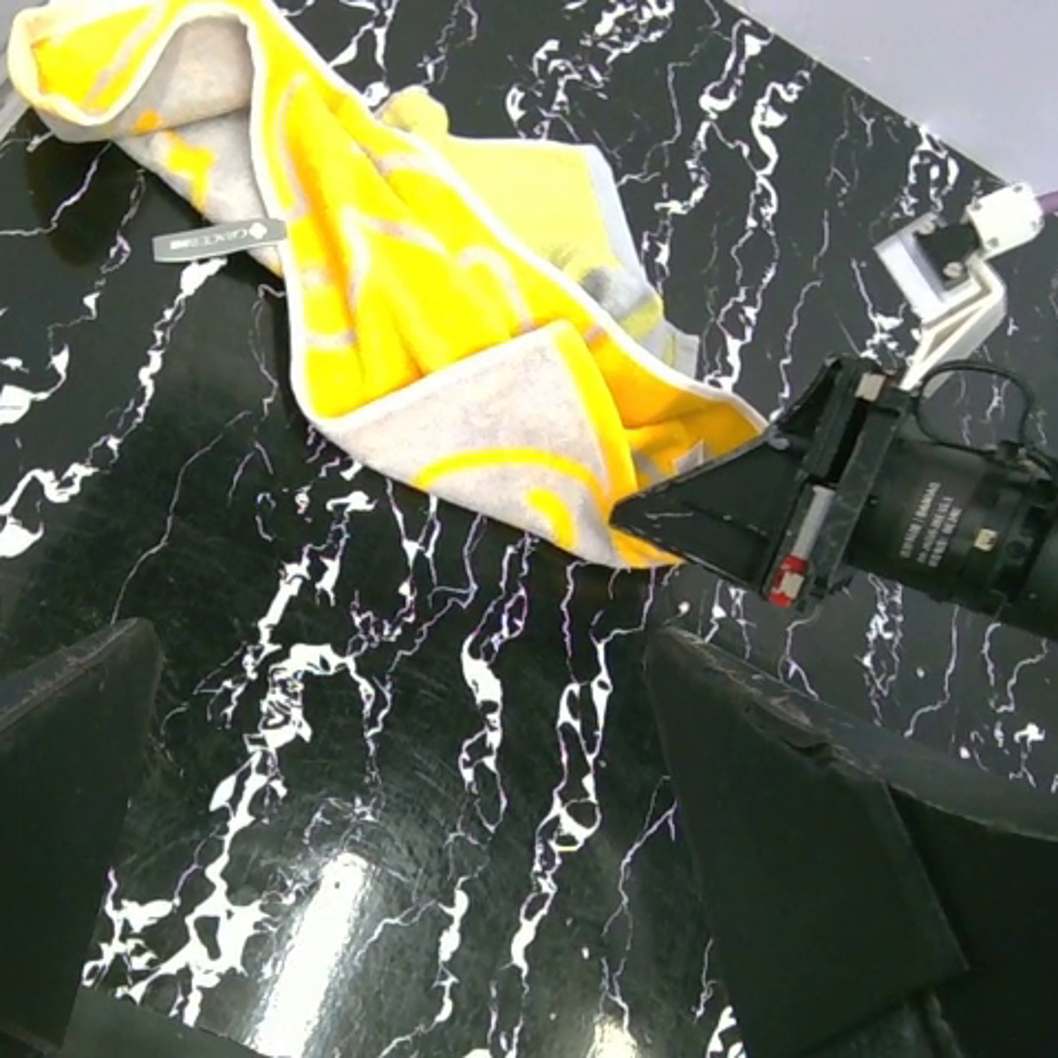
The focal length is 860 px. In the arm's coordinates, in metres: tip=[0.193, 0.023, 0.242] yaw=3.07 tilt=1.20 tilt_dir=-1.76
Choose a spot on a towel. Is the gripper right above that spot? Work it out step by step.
Towel: pixel (490, 358)
Where the gripper would land: (246, 746)
Gap right in the image ≈ 0.097 m
Gap up in the image ≈ 0.176 m
Image right, in the arm's axes = (cos(yaw), sin(yaw)) = (cos(3.07), sin(3.07)) = (-0.997, 0.072)
Image up, in the arm's axes = (-sin(yaw), cos(yaw)) = (-0.072, -0.997)
Move = gap right × image right + gap up × image up = 0.097 × (-0.997, 0.072) + 0.176 × (-0.072, -0.997) = (-0.109, -0.168) m
Goal = tip + move = (0.193, 0.023) + (-0.109, -0.168) = (0.084, -0.145) m
Length of the move = √((-0.109)² + (-0.168)²) = 0.200 m
Lined up (within 0.02 m)? 0.200 ≥ 0.02, so no
